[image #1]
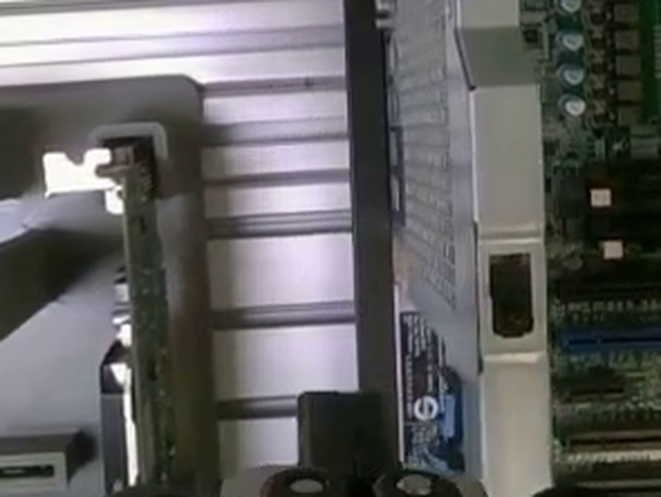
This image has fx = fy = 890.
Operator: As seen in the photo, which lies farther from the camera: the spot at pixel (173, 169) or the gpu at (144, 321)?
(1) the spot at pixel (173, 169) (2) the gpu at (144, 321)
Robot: 1
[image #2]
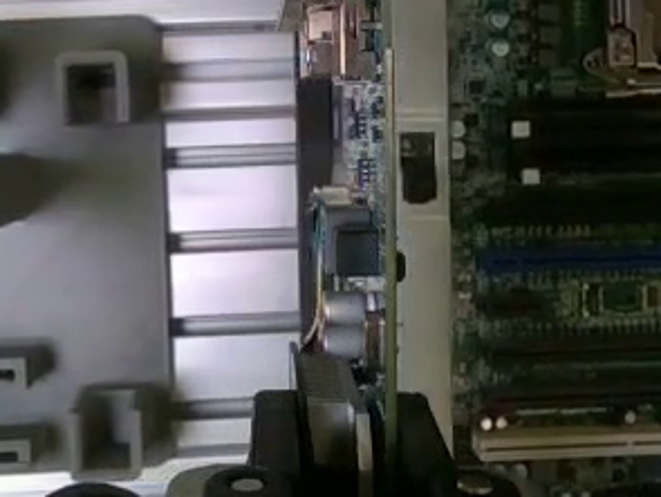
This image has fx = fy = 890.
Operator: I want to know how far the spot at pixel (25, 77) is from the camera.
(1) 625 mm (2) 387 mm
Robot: 2
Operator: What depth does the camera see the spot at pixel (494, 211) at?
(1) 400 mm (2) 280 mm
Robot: 1
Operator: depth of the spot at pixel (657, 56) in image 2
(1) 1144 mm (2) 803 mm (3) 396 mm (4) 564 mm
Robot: 3
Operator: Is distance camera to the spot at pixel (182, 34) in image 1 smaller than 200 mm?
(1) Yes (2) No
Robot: 2
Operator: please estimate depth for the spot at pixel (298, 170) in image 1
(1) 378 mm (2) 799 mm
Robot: 1
